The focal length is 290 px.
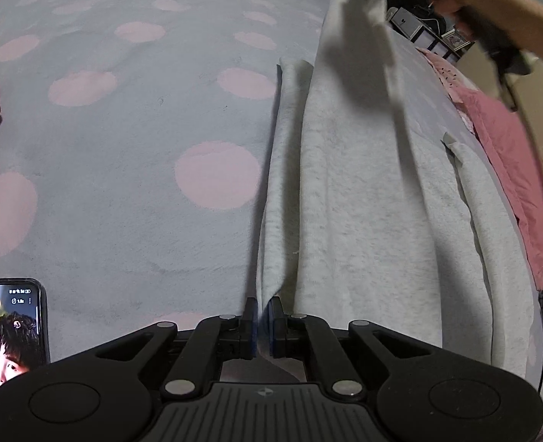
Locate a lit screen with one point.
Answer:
(3, 348)

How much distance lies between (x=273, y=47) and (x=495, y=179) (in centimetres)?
70.5

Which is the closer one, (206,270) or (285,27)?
(206,270)

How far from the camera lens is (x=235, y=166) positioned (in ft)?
0.783

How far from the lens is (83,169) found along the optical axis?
0.594 ft

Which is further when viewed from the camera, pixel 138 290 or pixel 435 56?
pixel 435 56

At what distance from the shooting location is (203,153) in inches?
9.12

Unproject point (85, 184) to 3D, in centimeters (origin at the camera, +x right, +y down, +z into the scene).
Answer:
(-13.6, -2.9, 17.7)

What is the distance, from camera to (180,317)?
165 millimetres

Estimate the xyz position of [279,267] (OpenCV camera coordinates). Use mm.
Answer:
(5, 27, 164)

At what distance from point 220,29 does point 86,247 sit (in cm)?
38.6

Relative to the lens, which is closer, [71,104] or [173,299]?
[173,299]

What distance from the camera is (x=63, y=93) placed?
202 millimetres

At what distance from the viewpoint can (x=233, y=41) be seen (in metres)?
0.362

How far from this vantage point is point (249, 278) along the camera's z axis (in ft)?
0.641

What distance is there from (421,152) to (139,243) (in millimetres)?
440

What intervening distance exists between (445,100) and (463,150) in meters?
0.491

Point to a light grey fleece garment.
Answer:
(359, 218)

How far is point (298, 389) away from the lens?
0.060m
